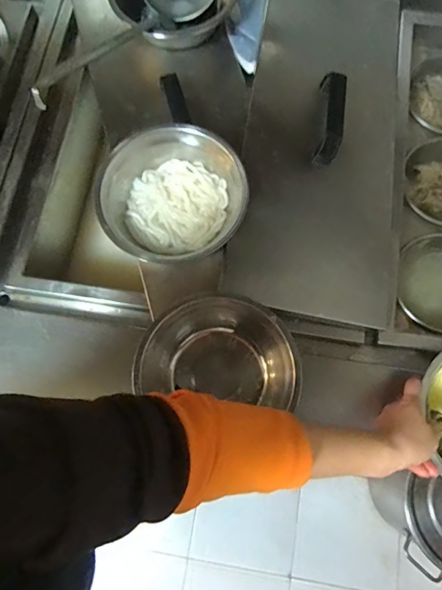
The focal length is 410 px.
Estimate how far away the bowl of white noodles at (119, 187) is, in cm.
56.5
